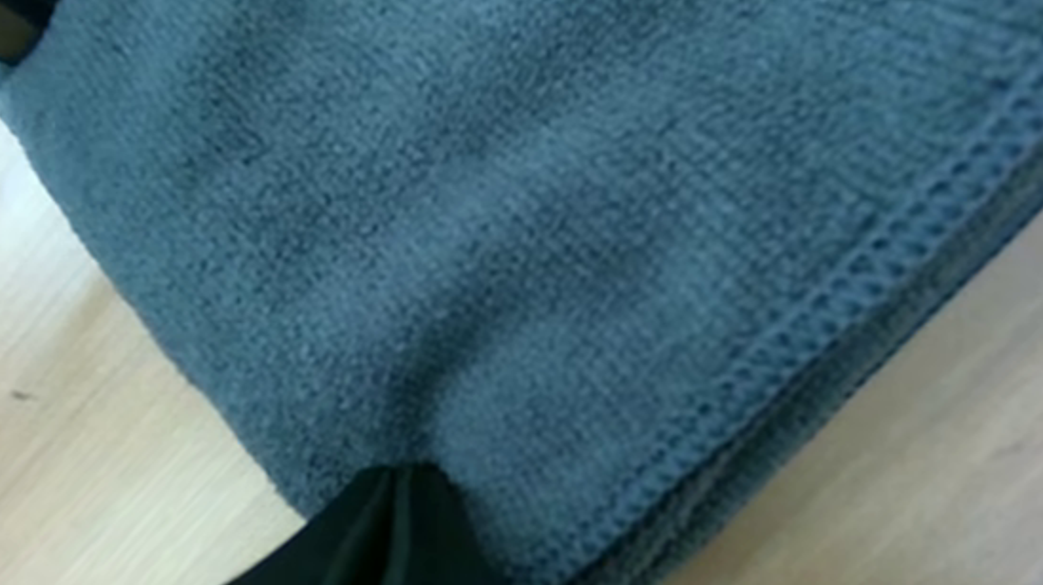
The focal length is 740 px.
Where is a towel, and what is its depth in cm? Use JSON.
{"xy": [538, 143], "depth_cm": 10.9}
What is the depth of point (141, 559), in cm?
14.4
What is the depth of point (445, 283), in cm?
10.9
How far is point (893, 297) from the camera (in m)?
0.09
